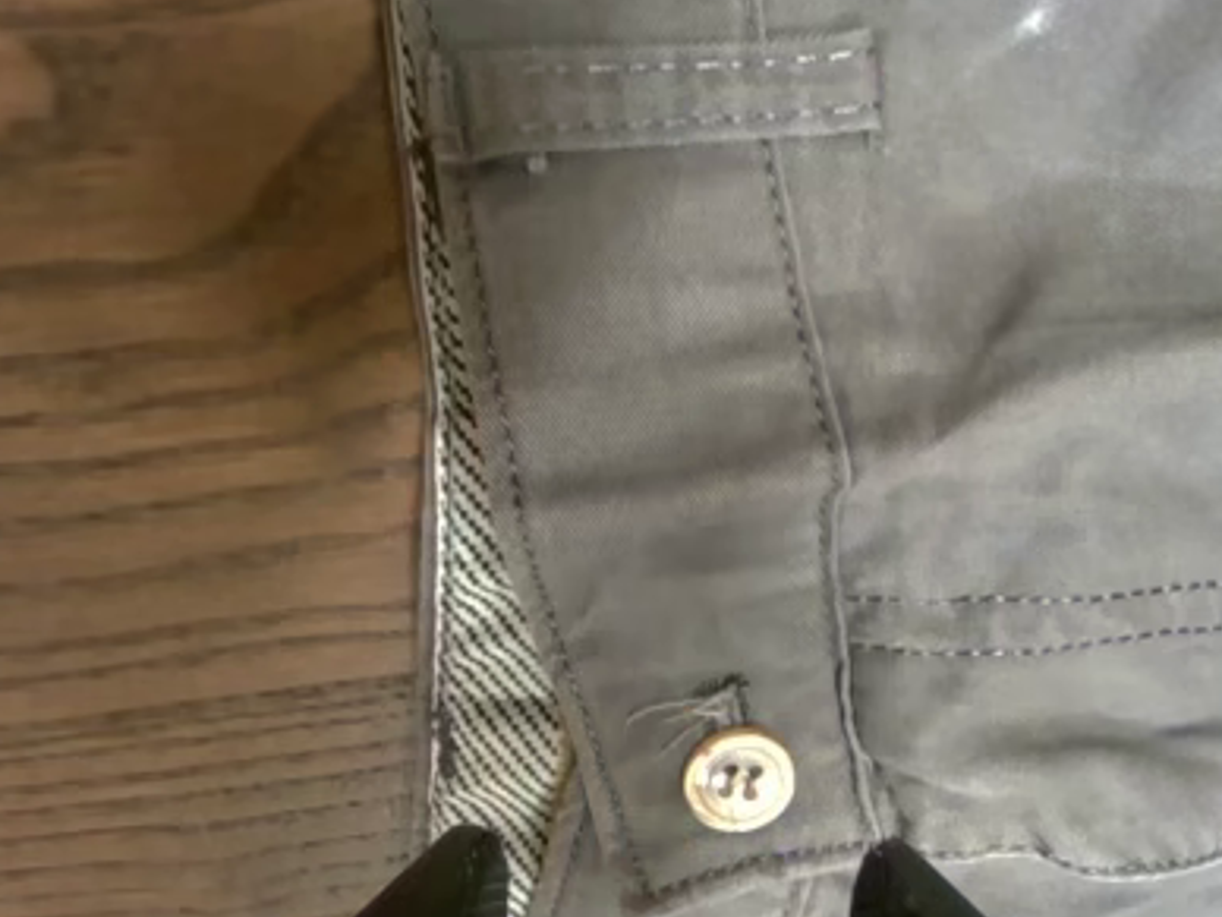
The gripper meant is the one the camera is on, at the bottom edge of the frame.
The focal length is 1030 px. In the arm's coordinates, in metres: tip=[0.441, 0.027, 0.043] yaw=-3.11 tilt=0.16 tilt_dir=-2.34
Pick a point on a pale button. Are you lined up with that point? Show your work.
Pale button: pixel (741, 770)
Where the gripper would land: (639, 644)
Offset right in the picture ≈ 0.014 m
Offset up in the picture ≈ -0.020 m
Picture right, in the arm's axes = (cos(yaw), sin(yaw)) = (cos(-3.11), sin(-3.11)) = (-1.000, -0.032)
Picture up, in the arm's axes = (-sin(yaw), cos(yaw)) = (0.032, -1.000)
Move = offset right * picture right + offset up * picture up = 0.014 * (-1.000, -0.032) + (-0.020) * (0.032, -1.000) = (-0.015, 0.020) m
Goal = tip + move = (0.441, 0.027) + (-0.015, 0.020) = (0.426, 0.047) m
Distance to move = sqrt((-0.015)^2 + 0.020^2) = 0.025 m
Lined up (within 0.02 m)? 0.025 >= 0.02, so no
